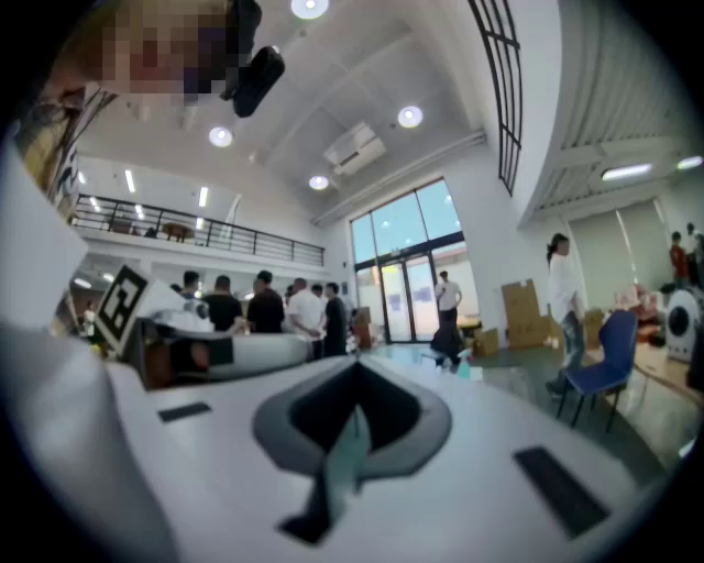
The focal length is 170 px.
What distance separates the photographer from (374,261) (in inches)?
198.56

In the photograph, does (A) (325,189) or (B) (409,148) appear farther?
(A) (325,189)

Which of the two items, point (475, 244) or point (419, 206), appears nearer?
point (475, 244)

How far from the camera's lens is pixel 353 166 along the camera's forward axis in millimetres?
4185

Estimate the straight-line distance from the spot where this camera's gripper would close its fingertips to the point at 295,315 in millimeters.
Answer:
1894

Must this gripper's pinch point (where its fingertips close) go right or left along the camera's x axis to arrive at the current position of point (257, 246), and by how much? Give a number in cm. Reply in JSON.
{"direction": "left", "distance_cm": 278.7}

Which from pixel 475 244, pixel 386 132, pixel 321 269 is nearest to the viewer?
pixel 475 244

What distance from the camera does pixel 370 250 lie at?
5257 millimetres

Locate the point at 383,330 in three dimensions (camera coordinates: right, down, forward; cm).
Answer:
(79.1, 154.2, 459.0)

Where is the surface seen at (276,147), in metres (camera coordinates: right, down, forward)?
(-2.341, -3.819, 3.900)

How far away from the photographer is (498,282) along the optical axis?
277.4 cm

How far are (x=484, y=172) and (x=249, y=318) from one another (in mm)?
5422

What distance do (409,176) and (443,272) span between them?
2.932 meters

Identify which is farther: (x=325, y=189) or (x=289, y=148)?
(x=325, y=189)

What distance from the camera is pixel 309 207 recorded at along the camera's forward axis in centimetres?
594.5

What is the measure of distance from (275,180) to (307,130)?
208.9cm

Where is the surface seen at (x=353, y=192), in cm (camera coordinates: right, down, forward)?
(-7.4, -288.6, 534.0)

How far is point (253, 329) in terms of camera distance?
1.670 meters

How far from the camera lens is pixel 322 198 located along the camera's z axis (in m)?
6.383

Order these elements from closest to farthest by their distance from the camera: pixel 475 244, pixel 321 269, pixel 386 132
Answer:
pixel 475 244
pixel 386 132
pixel 321 269

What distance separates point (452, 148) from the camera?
123.78 inches

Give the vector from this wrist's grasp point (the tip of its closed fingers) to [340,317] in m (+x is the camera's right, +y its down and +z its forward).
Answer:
(-0.205, 0.508, 2.142)

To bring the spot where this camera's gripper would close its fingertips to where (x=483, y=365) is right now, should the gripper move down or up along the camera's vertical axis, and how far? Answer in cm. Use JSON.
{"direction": "down", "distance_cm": 133.2}

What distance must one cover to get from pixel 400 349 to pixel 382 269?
2.277m

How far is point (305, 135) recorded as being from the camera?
3.791 metres

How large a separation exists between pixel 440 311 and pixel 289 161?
20.059 ft

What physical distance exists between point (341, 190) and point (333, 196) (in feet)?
1.665
